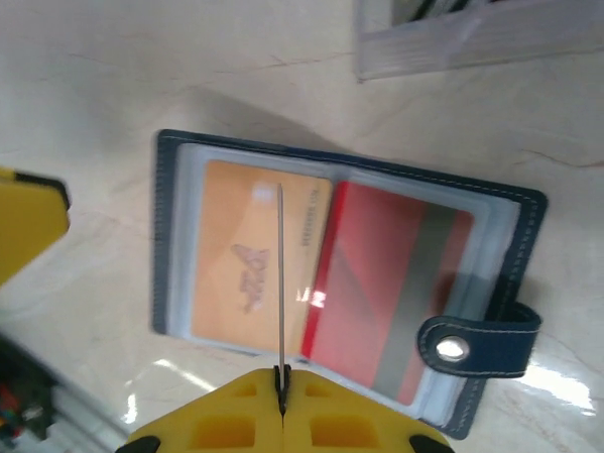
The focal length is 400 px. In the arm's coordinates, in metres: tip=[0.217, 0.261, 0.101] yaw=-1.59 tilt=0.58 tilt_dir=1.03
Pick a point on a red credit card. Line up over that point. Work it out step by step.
Red credit card: pixel (392, 247)
Where the gripper would land: (379, 296)
Gap right in the picture ≈ 0.005 m
Gap up in the picture ≈ 0.020 m
Picture right, in the arm's axes = (cos(yaw), sin(yaw)) = (cos(-1.59), sin(-1.59)) = (-0.019, -1.000)
Picture up, in the arm's axes = (-sin(yaw), cos(yaw)) = (1.000, -0.019)
Move = gap right * picture right + gap up * picture up = 0.005 * (-0.019, -1.000) + 0.020 * (1.000, -0.019) = (0.020, -0.005) m
New position = tip + move = (0.217, 0.261) + (0.020, -0.005) = (0.237, 0.256) m
Distance to move = sqrt(0.020^2 + (-0.005)^2) = 0.021 m
Lined up already (within 0.02 m)? 0.021 >= 0.02, so no
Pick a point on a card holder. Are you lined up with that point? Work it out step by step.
Card holder: pixel (473, 342)
Where the gripper would land: (379, 296)
Gap right in the picture ≈ 0.036 m
Gap up in the picture ≈ -0.006 m
Picture right, in the arm's axes = (cos(yaw), sin(yaw)) = (cos(-1.59), sin(-1.59)) = (-0.019, -1.000)
Picture up, in the arm's axes = (-sin(yaw), cos(yaw)) = (1.000, -0.019)
Move = gap right * picture right + gap up * picture up = 0.036 * (-0.019, -1.000) + (-0.006) * (1.000, -0.019) = (-0.007, -0.036) m
New position = tip + move = (0.217, 0.261) + (-0.007, -0.036) = (0.210, 0.225) m
Distance to move = sqrt((-0.007)^2 + (-0.036)^2) = 0.037 m
Lined up (within 0.02 m)? 0.037 >= 0.02, so no
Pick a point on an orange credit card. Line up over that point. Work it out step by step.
Orange credit card: pixel (235, 312)
Where the gripper would land: (379, 296)
Gap right in the picture ≈ -0.065 m
Gap up in the picture ≈ -0.014 m
Picture right, in the arm's axes = (cos(yaw), sin(yaw)) = (cos(-1.59), sin(-1.59)) = (-0.019, -1.000)
Picture up, in the arm's axes = (-sin(yaw), cos(yaw)) = (1.000, -0.019)
Move = gap right * picture right + gap up * picture up = -0.065 * (-0.019, -1.000) + (-0.014) * (1.000, -0.019) = (-0.013, 0.065) m
New position = tip + move = (0.217, 0.261) + (-0.013, 0.065) = (0.204, 0.326) m
Distance to move = sqrt((-0.013)^2 + 0.065^2) = 0.066 m
Lined up already (within 0.02 m)? 0.066 >= 0.02, so no
